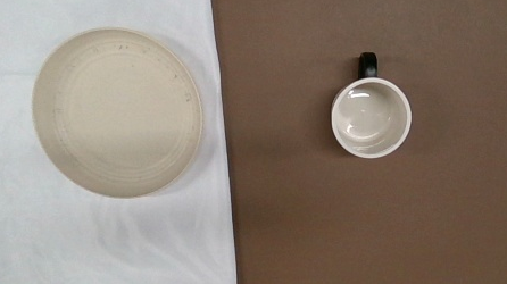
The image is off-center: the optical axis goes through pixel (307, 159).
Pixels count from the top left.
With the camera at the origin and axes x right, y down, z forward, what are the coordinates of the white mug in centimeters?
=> (8.6, -5.8, 60.5)
